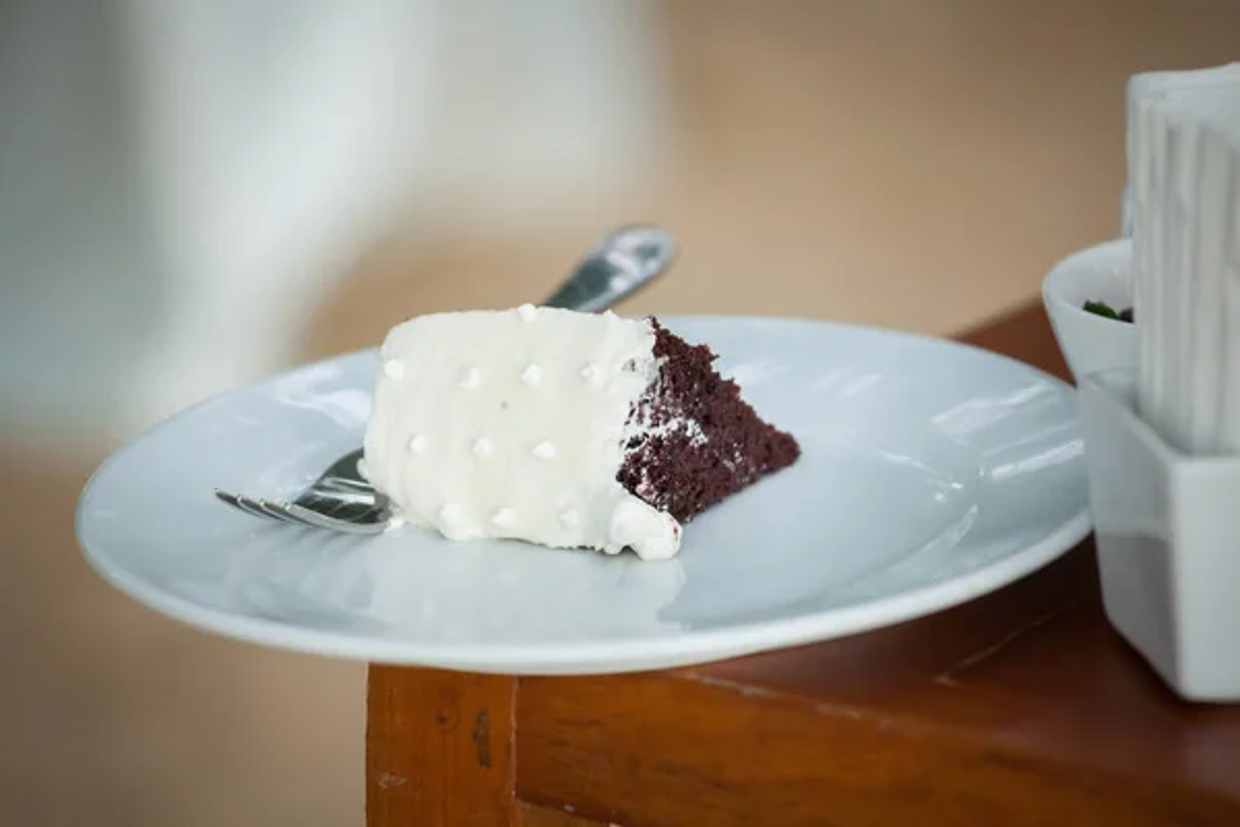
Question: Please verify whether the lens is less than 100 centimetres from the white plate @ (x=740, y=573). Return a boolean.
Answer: true

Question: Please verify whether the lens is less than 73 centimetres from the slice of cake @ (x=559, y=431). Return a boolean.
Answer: true

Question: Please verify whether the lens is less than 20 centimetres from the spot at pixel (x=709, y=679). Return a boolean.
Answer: false

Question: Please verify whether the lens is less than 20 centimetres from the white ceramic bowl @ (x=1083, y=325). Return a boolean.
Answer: false

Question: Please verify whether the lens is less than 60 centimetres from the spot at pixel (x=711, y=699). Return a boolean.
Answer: true

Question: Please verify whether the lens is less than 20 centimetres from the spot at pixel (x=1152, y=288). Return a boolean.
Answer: false

